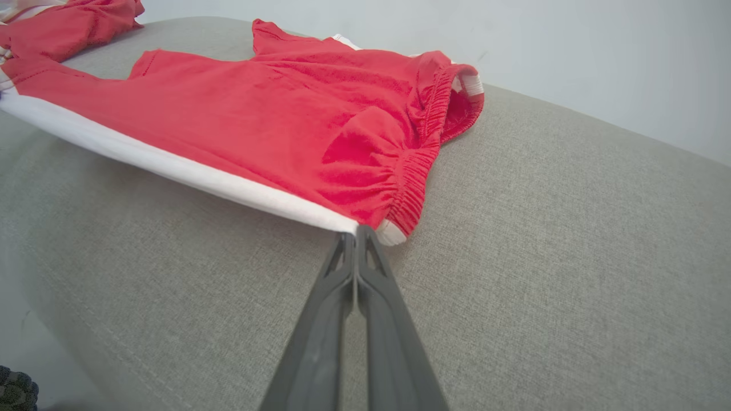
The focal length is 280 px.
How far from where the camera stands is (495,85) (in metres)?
0.553

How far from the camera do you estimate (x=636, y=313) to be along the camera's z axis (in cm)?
15.3

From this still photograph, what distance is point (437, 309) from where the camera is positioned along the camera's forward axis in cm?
15.1

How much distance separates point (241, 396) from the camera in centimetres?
12.8

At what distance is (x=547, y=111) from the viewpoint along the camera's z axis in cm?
32.8

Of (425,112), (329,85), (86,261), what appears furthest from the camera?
(329,85)

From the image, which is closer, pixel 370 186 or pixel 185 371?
pixel 185 371

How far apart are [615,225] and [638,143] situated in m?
0.187

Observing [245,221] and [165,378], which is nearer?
[165,378]

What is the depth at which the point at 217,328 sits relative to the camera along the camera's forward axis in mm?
145

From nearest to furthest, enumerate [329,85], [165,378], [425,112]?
[165,378] → [425,112] → [329,85]

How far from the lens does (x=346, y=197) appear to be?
0.572 feet

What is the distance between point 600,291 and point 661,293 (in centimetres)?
4.2

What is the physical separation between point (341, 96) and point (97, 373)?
0.262 m

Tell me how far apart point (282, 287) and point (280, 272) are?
0.010 m

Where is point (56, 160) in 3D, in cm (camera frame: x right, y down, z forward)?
(-25.1, -5.3, 21.4)

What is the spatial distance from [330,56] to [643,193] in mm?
320

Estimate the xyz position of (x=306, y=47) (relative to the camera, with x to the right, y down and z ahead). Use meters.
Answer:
(-0.071, -0.215, 0.331)

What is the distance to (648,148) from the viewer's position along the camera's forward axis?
0.960 ft

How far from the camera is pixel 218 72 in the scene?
0.909 ft

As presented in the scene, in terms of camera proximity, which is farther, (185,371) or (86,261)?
(86,261)

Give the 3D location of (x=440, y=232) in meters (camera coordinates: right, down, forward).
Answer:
(0.048, 0.003, 0.180)

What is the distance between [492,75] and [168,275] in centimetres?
62.5
